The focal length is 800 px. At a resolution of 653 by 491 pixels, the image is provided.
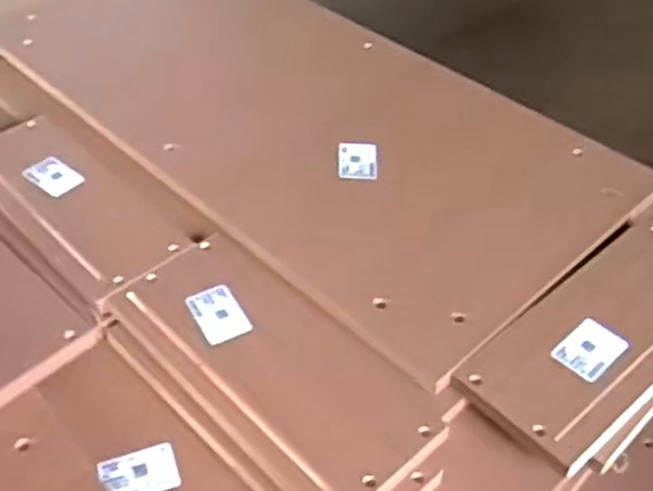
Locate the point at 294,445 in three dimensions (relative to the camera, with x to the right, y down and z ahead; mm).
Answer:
(-25, 154, 620)

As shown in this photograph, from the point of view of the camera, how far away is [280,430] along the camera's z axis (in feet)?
2.07

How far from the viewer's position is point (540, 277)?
0.75m

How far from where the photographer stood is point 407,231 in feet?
2.60

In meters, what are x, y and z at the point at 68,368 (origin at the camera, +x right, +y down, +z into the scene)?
(-0.219, 0.105, 0.670)

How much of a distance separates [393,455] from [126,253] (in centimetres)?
31.7

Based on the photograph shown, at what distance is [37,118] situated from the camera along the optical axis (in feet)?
2.90

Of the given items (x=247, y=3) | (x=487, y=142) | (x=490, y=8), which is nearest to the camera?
(x=487, y=142)

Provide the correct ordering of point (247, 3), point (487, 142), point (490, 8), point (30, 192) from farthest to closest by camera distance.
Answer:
point (490, 8) → point (247, 3) → point (487, 142) → point (30, 192)

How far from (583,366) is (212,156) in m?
0.43

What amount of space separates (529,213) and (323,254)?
220 millimetres

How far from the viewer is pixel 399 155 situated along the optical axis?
2.850 feet

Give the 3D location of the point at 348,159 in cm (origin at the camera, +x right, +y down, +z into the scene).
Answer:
(2.4, -9.3, 85.9)

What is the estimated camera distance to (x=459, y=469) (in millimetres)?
650

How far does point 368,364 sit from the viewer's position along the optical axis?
67.5cm

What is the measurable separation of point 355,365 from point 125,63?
538 millimetres

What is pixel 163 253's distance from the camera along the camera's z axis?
75.3 cm

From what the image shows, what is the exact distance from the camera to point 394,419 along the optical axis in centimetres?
63.9

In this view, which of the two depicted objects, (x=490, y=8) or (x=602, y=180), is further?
(x=490, y=8)

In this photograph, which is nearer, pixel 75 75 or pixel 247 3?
pixel 75 75

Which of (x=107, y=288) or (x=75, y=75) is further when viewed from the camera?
(x=75, y=75)

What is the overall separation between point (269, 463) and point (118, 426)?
133 mm

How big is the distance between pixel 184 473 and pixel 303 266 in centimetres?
21.5
